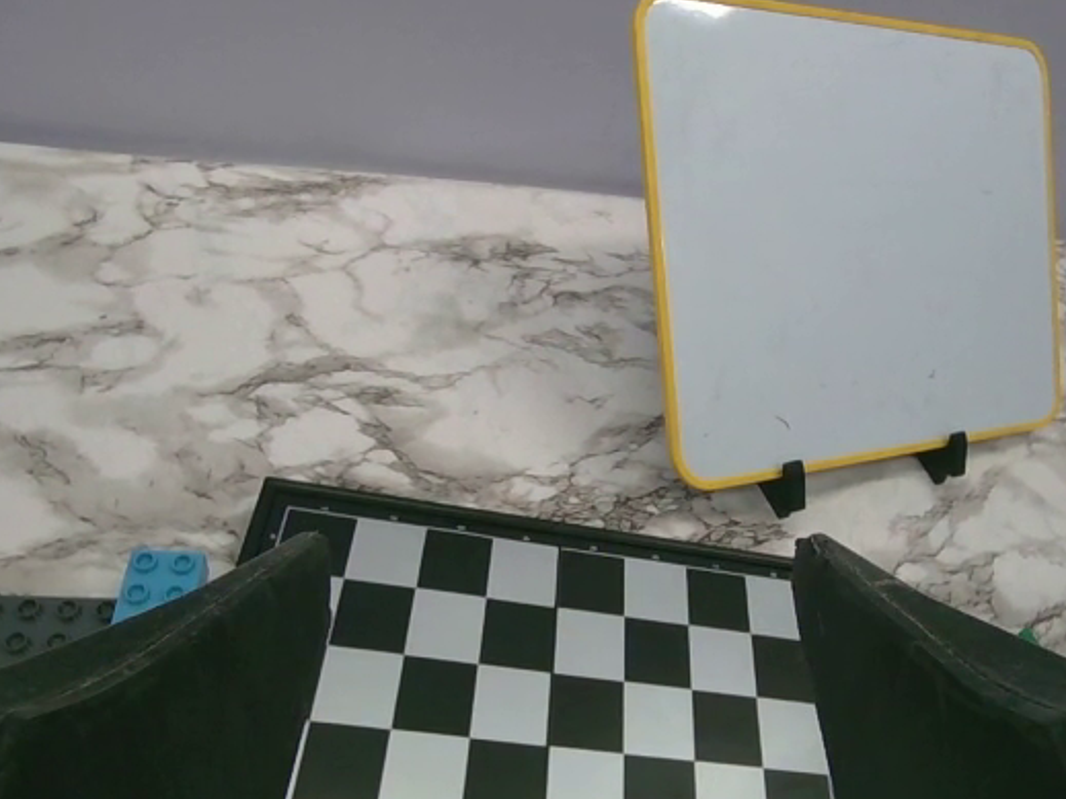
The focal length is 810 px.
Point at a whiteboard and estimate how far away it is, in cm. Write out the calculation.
Pixel: (853, 239)
Edge pixels: (837, 14), (871, 458)
Apparent size = √((871 − 837)² + (458 − 14)²) = 445 px
Actual size ≈ 27.5 cm
Distance from the camera = focal length × actual size / apparent size = 810 × 27.5 / 445 = 50.1 cm
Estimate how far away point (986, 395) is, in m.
0.570
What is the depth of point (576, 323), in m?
0.574
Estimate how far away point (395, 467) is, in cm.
46.8
